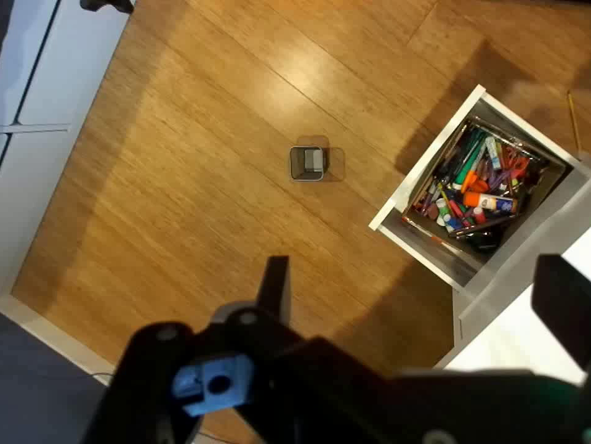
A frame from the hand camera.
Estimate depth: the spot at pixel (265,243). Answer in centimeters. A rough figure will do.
About 150 cm.
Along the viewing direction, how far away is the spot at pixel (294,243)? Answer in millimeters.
About 1470 mm.
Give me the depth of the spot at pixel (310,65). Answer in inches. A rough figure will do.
About 52 in.
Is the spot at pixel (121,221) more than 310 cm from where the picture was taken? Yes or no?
No.
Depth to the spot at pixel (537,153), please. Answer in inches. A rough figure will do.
About 32 in.
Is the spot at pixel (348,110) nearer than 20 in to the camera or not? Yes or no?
No.
